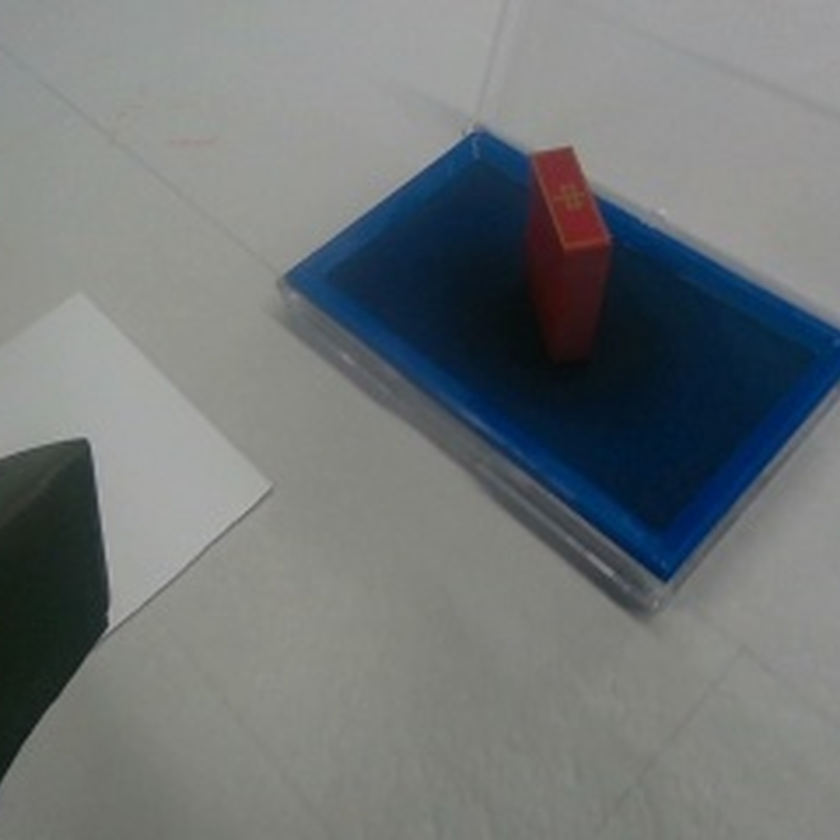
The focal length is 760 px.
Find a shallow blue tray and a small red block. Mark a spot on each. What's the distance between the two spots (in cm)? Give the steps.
Shallow blue tray: at (736, 484), depth: about 17.5 cm
Small red block: at (565, 250), depth: about 16.1 cm
Offset in the image plane: about 6.6 cm
Depth offset = 17.5 - 16.1 = 1.4 cm
Distance = sqrt(offset in the image plane^2 + depth offset^2) = sqrt(6.6^2 + 1.4^2) = 6.7 cm
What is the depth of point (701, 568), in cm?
18.1
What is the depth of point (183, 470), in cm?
20.8
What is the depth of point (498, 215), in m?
0.226
